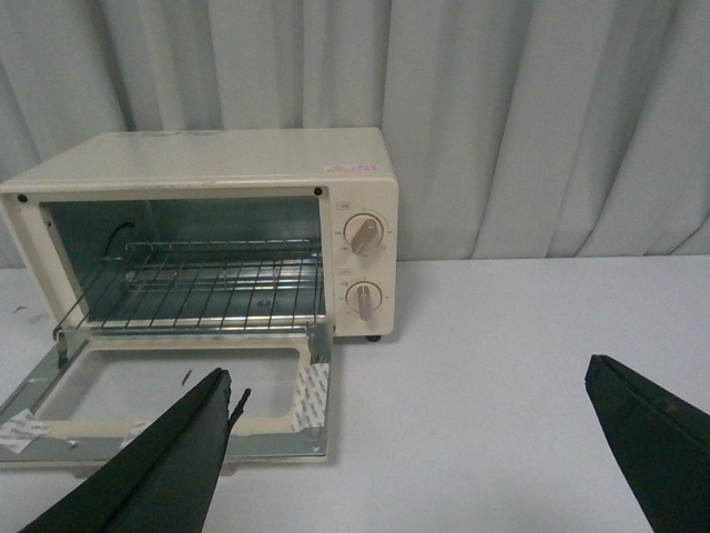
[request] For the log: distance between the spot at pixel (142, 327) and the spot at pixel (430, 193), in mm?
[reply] 369 mm
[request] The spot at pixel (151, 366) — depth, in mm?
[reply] 436 mm
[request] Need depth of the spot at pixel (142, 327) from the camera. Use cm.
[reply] 44.5 cm
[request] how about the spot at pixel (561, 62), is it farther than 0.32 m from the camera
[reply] yes
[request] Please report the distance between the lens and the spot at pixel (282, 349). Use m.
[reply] 0.463 m
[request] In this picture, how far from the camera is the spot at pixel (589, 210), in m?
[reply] 0.582 m
